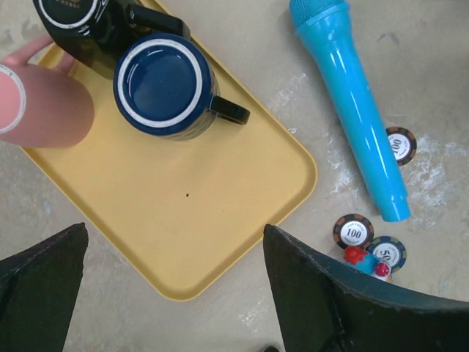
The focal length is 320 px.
Suppose a robot must pull the pink mug at column 28, row 104, not push it, so it lines up with the image centre. Which side of the pink mug at column 28, row 104 should the gripper hold, left or right?
Right
If you rotated this photo by 180 degrees, would the pink mug at column 28, row 104 be the higher of the two, compared with the black mug at column 94, row 27?
Yes
Which sideways direction, right or left, would not bring the gripper nearer to the black handle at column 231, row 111 as the camera sees it?
Left
To approach the black handle from the side away from the black mug at column 94, row 27, do I come in from the left or right, in the camera view?
Right
If the camera were centred on the pink mug at column 28, row 104 and should pan to centre the dark blue mug at column 170, row 103, which pan direction would be an error, right or left?
Left
If this photo were cut into a left photo and a right photo, which one, right or left, would the black mug at column 94, row 27 mostly be missing from?
Right
